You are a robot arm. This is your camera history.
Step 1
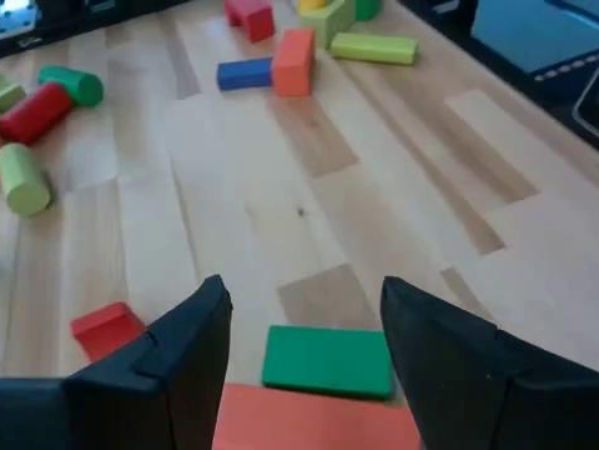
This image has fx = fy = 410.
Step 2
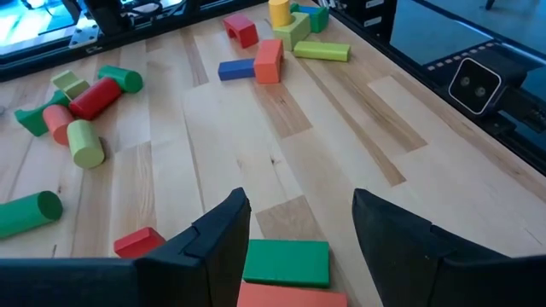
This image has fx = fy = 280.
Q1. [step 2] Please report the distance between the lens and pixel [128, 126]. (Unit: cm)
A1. 34.8

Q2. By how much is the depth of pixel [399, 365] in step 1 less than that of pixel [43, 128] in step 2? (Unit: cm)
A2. 26.5

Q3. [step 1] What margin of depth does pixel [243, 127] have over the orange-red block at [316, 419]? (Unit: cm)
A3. 15.8

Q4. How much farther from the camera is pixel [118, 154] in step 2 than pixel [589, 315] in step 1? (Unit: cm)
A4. 10.6

